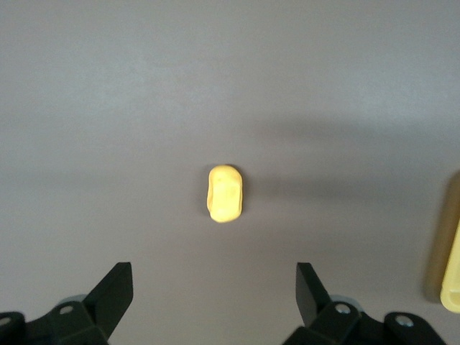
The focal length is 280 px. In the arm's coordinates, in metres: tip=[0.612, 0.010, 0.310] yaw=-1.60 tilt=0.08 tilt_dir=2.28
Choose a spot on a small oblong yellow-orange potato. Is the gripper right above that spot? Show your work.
Small oblong yellow-orange potato: pixel (226, 180)
Going straight down, the gripper lands at: (235, 192)
Offset right in the image ≈ -0.015 m
Offset up in the image ≈ 0.019 m
Image right, in the arm's axes = (cos(yaw), sin(yaw)) = (cos(-1.60), sin(-1.60)) = (-0.029, -1.000)
Image up, in the arm's axes = (-sin(yaw), cos(yaw)) = (1.000, -0.029)
Move = offset right * image right + offset up * image up = -0.015 * (-0.029, -1.000) + 0.019 * (1.000, -0.029) = (0.019, 0.014) m
New position = tip + move = (0.612, 0.010) + (0.019, 0.014) = (0.631, 0.024) m
Distance to move = sqrt(0.019^2 + 0.014^2) = 0.024 m
Lined up (within 0.02 m)? 0.024 >= 0.02, so no
